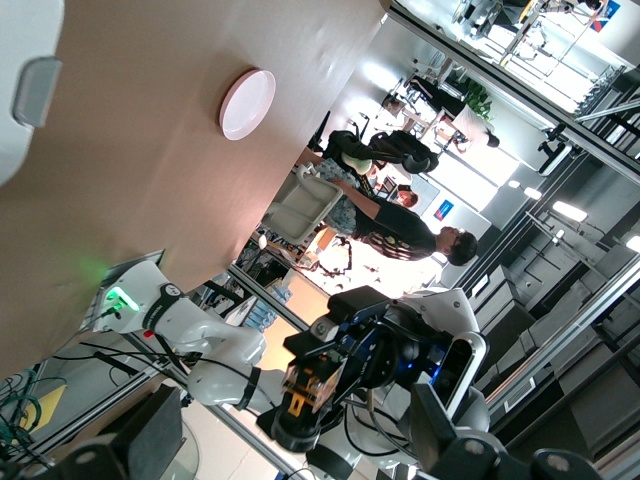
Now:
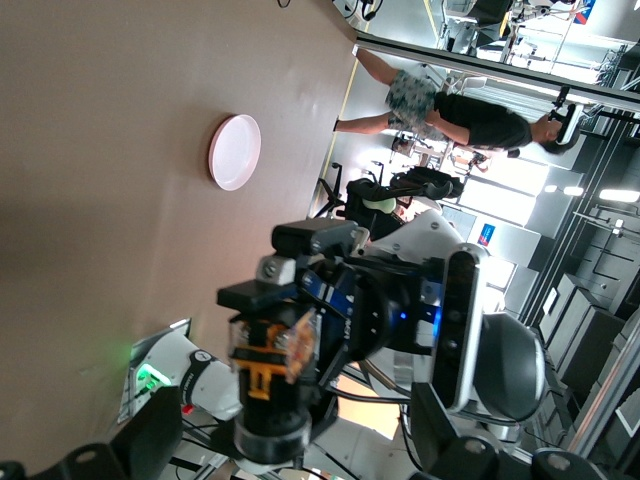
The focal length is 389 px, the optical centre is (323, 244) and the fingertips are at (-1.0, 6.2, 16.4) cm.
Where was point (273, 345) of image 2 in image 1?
[310, 387]
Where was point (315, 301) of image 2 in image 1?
[345, 353]
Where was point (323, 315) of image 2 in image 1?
[348, 361]
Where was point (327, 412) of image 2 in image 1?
[333, 420]
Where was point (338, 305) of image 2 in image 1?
[361, 355]
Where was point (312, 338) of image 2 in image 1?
[335, 382]
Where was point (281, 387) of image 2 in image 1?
[307, 412]
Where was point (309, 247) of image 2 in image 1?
[351, 319]
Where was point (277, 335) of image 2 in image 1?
[314, 383]
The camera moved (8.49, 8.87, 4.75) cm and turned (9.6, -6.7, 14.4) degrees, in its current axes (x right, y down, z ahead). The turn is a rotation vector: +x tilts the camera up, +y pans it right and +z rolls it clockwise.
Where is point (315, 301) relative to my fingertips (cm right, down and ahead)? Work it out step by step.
Match in image 1: (345, 353)
Lens distortion: small
Without the rotation = (345, 353) rotated by (-9.6, 6.7, -14.4) degrees = (431, 414)
Shift in x = 431 − 315 = 116 px
Pixels from centre = 431 − 323 = 108 px
Depth = (focal length × move right − pixels from centre × move ahead) ÷ shift = (389 × 8.49 − 108 × 4.75) ÷ 116 = (3302.61 − 513) ÷ 116 = 2789.61 ÷ 116 = 24.0 cm
Right of the camera = (x − centre x) × depth ÷ focal length = (315 − 323) × 24.0 ÷ 389 = -0.5 cm
Down from the camera = (y − centre y) × depth ÷ focal length = (301 − 244) × 24.0 ÷ 389 = 3.5 cm
From the fingertips = (right, down, depth) − fingertips = (-0.5, 3.5, 24.0) − (-1.0, 6.2, 16.4) = (0.5, -2.7, 7.6) cm
Between the fingers? no
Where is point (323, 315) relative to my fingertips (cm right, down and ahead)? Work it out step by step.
Match in image 1: (348, 361)
Lens distortion: small
Without the rotation = (348, 361) rotated by (-9.6, 6.7, -14.4) degrees = (437, 422)
Shift in x = 437 − 323 = 114 px
Pixels from centre = 437 − 323 = 114 px
Depth = (focal length × move right − pixels from centre × move ahead) ÷ shift = (389 × 8.49 − 114 × 4.75) ÷ 114 = (3302.61 − 541.5) ÷ 114 = 2761.11 ÷ 114 = 24.2 cm
Right of the camera = (x − centre x) × depth ÷ focal length = (323 − 323) × 24.2 ÷ 389 = 0.0 cm
Down from the camera = (y − centre y) × depth ÷ focal length = (315 − 244) × 24.2 ÷ 389 = 4.4 cm
From the fingertips = (right, down, depth) − fingertips = (0.0, 4.4, 24.2) − (-1.0, 6.2, 16.4) = (1.0, -1.8, 7.8) cm
Between the fingers? no
